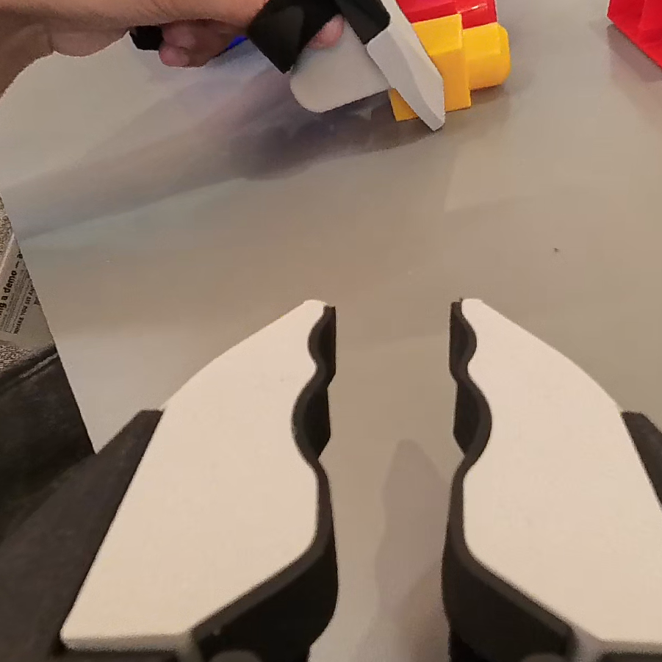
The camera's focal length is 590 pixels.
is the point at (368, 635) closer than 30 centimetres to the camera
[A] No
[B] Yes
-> B
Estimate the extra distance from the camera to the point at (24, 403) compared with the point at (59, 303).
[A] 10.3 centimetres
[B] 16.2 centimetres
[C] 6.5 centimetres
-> C
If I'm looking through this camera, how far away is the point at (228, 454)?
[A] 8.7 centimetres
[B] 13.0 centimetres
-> A
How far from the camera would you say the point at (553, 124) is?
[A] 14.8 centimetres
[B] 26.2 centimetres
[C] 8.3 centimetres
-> B
